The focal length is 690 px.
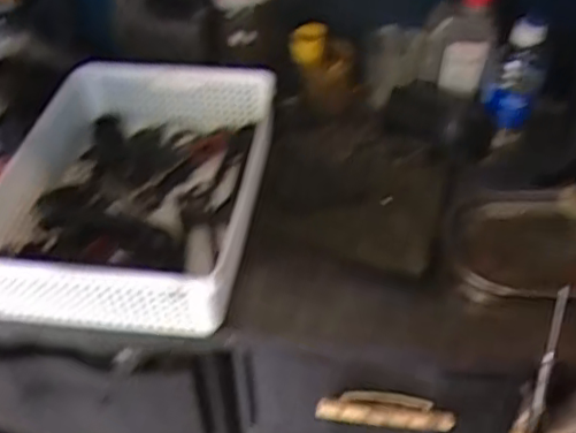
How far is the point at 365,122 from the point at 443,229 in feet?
0.547

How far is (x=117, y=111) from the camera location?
84.0 cm

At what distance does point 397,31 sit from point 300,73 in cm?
13.1

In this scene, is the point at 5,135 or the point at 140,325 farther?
the point at 5,135

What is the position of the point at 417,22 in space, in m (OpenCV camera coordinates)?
(0.163, -0.244, 0.877)

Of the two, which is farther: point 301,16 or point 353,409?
point 301,16

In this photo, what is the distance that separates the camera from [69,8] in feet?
3.005

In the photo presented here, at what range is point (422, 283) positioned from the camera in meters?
0.712

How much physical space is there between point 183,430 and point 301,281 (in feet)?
0.781

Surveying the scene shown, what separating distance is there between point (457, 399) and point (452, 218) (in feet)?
0.656

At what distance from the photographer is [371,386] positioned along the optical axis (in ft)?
2.411

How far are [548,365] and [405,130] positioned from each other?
34.5 cm

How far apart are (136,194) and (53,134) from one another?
0.150 meters

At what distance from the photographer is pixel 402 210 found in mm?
792

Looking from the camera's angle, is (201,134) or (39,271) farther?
(201,134)

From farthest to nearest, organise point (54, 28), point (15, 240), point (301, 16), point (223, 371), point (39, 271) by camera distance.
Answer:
point (54, 28), point (301, 16), point (223, 371), point (15, 240), point (39, 271)

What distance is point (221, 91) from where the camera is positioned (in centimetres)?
83.0

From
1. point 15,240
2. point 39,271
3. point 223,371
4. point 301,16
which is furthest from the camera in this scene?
point 301,16

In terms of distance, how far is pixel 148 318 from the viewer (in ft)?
2.045

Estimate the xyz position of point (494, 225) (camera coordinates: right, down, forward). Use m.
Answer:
(0.233, 0.010, 0.786)

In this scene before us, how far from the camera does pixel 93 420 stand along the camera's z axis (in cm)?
80.9

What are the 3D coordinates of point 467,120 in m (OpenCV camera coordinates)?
(0.211, -0.113, 0.820)

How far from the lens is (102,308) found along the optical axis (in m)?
0.625
